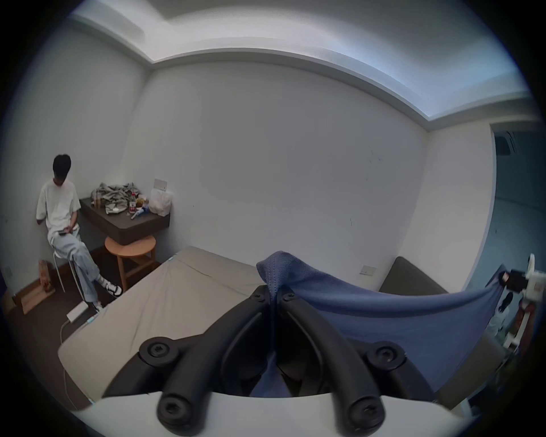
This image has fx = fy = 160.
- Camera distance of the point at column 189, row 302? Round it.
- 80 centimetres or so.
- Depth estimate for the point at column 241, row 84, please. Round it.
- Somewhere near 110 centimetres.
- Checking: how far is the point at column 295, row 236 from my camera right now? Round it.
- Looks like 134 centimetres.
- What is the distance between the camera and the point at column 409, row 185? Round it.
- It's 118 centimetres away.
- depth from camera for the point at column 203, row 110
Round it.
- Looks like 117 centimetres.
